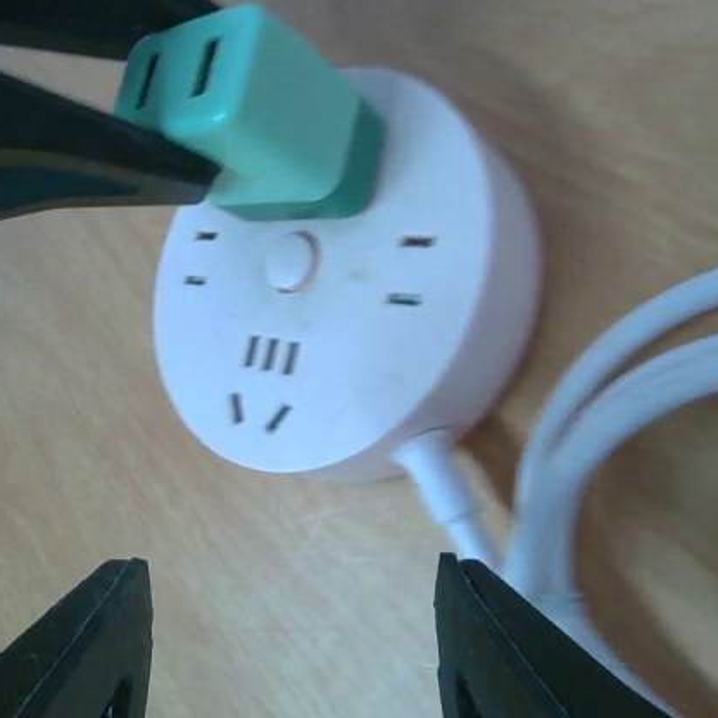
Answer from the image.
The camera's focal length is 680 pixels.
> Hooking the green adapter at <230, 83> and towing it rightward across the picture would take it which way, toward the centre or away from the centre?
Toward the centre
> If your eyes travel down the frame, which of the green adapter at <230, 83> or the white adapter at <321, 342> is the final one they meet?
The white adapter
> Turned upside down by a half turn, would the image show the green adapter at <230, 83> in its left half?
No
